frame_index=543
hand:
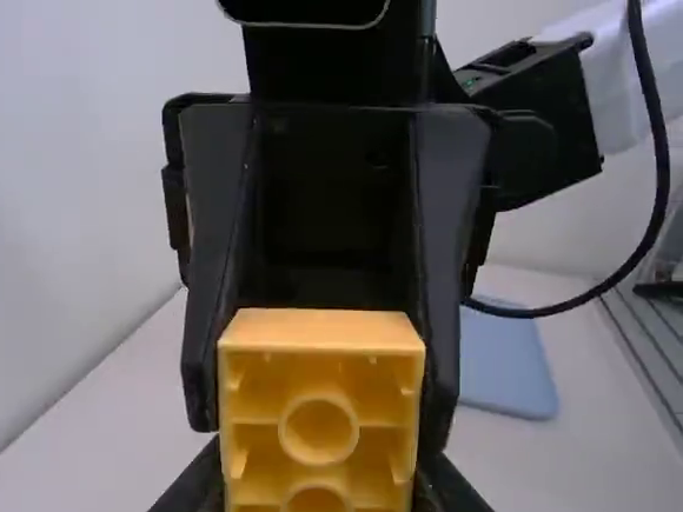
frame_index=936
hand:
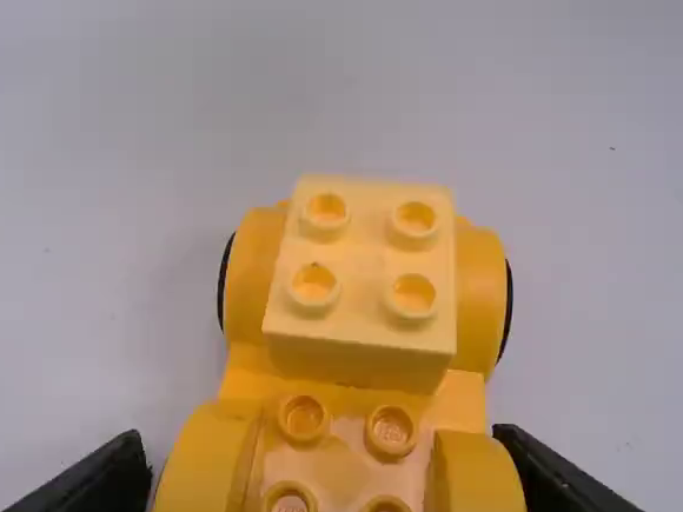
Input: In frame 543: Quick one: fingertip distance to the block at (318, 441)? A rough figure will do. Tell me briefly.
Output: It's 21 mm.
